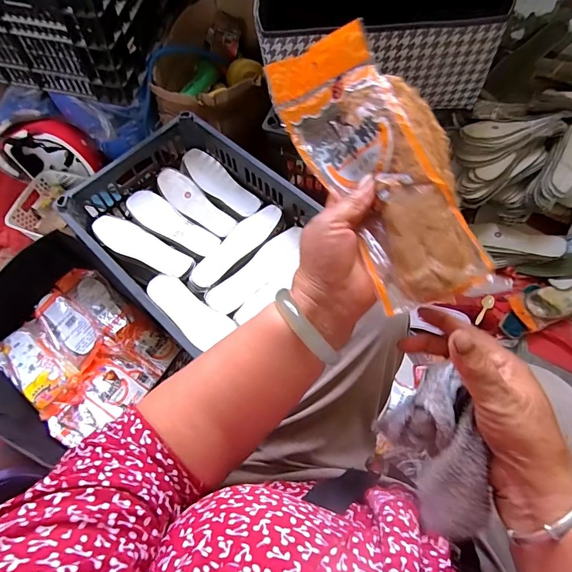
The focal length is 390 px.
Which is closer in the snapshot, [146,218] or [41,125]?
[146,218]

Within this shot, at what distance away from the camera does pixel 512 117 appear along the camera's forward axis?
0.916 meters

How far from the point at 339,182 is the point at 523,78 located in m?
1.015

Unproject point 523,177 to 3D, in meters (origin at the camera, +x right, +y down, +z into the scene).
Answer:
(0.542, -0.248, 0.900)

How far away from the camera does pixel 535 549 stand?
25.3 centimetres

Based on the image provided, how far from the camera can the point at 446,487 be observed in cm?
27.5

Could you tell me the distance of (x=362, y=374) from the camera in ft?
1.364

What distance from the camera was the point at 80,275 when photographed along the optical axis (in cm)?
94.4

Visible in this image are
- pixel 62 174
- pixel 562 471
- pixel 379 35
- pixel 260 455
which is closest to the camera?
pixel 562 471

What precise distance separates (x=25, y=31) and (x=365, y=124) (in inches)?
31.28

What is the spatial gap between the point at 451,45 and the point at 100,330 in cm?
89.6

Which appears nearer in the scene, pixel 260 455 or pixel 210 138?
pixel 260 455

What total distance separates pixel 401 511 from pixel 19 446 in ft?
2.272

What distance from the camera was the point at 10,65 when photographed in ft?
2.758

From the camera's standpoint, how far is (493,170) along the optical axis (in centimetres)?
86.9

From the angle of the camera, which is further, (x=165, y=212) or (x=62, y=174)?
(x=62, y=174)

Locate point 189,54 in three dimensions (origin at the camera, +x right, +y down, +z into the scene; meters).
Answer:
(-0.253, -0.608, 1.037)

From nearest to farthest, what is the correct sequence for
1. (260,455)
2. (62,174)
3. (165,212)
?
(260,455)
(165,212)
(62,174)

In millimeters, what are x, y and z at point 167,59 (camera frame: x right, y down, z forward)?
(-286, -547, 952)

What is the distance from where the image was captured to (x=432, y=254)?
0.931ft

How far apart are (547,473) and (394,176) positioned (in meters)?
0.223

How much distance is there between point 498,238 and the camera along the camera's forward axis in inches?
37.21

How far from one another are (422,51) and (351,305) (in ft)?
1.981
